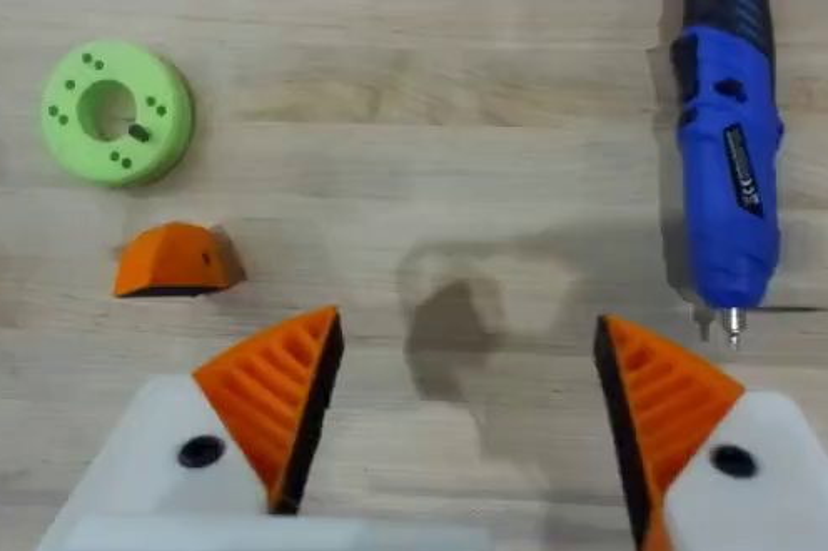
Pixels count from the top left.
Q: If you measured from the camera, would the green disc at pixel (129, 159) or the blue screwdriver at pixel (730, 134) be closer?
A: blue screwdriver
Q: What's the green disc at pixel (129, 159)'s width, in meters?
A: 0.092
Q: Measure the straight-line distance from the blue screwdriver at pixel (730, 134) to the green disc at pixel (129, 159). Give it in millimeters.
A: 347
